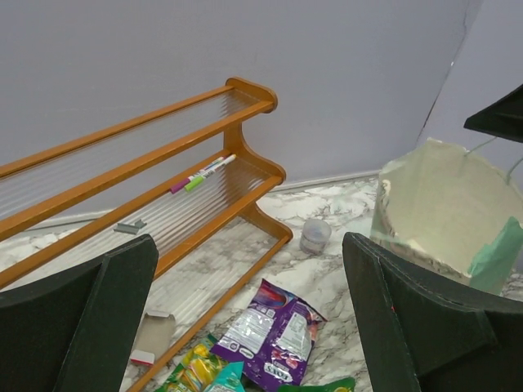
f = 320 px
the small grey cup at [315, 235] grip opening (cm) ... 5.6
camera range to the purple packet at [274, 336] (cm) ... 49.5
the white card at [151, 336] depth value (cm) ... 49.6
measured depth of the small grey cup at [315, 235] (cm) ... 65.4
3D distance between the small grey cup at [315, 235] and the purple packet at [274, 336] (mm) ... 229
